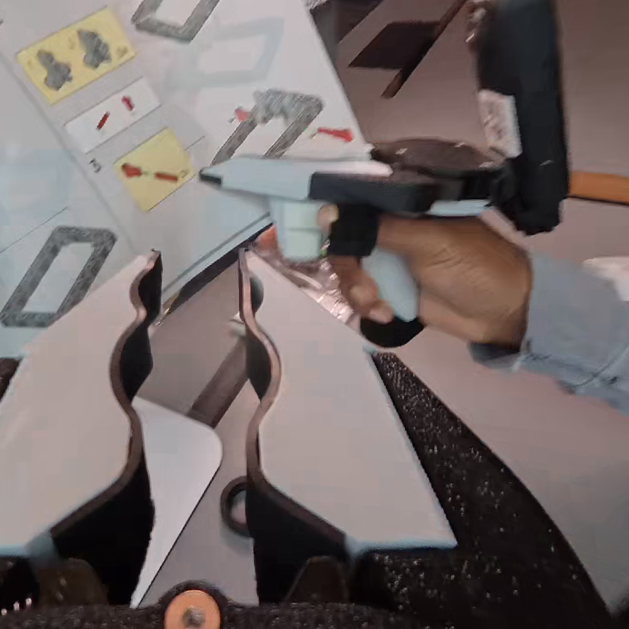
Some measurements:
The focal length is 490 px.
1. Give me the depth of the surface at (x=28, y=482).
The camera is 63 mm from the surface at (x=28, y=482).
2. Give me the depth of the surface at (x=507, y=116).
The camera is 267 mm from the surface at (x=507, y=116).
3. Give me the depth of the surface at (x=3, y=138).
The camera is 214 mm from the surface at (x=3, y=138).
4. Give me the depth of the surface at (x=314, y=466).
The camera is 76 mm from the surface at (x=314, y=466).
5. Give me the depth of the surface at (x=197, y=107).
The camera is 261 mm from the surface at (x=197, y=107).
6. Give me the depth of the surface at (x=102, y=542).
The camera is 64 mm from the surface at (x=102, y=542).
